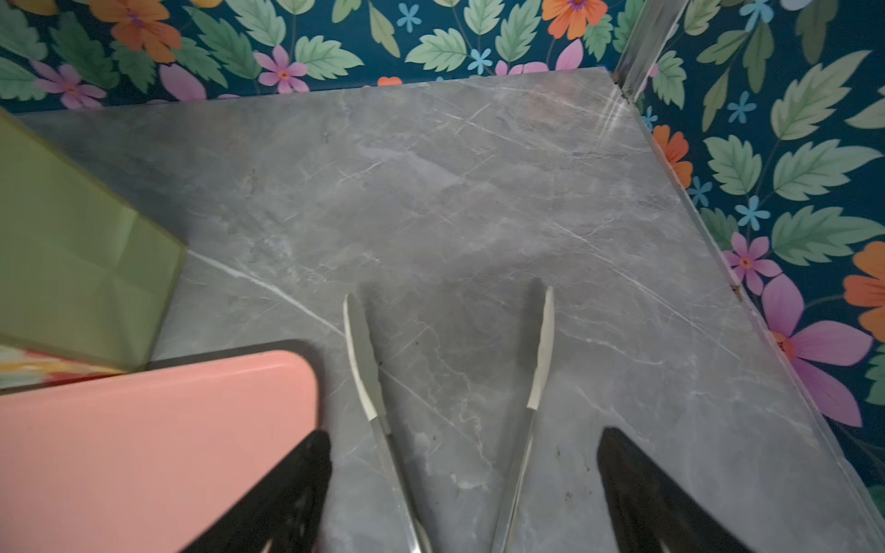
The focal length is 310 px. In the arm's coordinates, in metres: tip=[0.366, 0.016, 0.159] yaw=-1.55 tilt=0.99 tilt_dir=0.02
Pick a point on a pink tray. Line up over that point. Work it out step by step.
Pink tray: pixel (130, 457)
Where the gripper would land: (462, 451)
Error right in the picture ≈ -0.229 m
Error up in the picture ≈ -0.001 m
Picture right, in the arm's axes = (cos(yaw), sin(yaw)) = (cos(-1.55), sin(-1.55)) = (0.021, -1.000)
Picture up, in the arm's axes = (-sin(yaw), cos(yaw)) = (1.000, 0.021)
Move = error right × picture right + error up × picture up = -0.229 × (0.021, -1.000) + (-0.001) × (1.000, 0.021) = (-0.006, 0.229) m
Goal = tip + move = (0.366, 0.016) + (-0.006, 0.229) = (0.360, 0.245) m
Length of the move = √((-0.006)² + 0.229²) = 0.229 m
Lined up already (within 0.02 m)? 0.229 ≥ 0.02, so no
